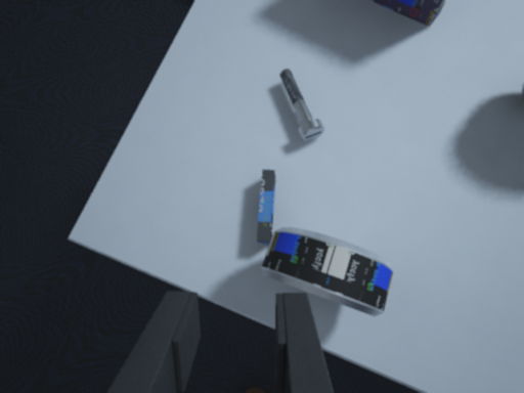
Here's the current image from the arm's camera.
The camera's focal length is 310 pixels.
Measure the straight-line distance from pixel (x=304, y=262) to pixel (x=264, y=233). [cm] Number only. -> 7.6
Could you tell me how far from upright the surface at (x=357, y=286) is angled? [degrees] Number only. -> 66
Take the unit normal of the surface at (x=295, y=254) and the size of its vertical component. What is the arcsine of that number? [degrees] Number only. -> 60
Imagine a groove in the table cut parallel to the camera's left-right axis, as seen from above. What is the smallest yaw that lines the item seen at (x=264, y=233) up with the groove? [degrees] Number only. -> 86
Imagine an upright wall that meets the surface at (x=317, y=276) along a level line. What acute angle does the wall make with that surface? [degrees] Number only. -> 83
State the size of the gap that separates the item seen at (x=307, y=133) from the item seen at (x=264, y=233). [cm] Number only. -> 4.0
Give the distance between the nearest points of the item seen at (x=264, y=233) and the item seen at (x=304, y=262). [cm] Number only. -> 1.0
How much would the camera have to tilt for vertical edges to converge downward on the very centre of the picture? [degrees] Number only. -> 18
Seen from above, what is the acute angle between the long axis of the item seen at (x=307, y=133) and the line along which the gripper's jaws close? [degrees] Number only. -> 70
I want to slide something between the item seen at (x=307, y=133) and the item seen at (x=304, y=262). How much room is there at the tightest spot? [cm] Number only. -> 9.2
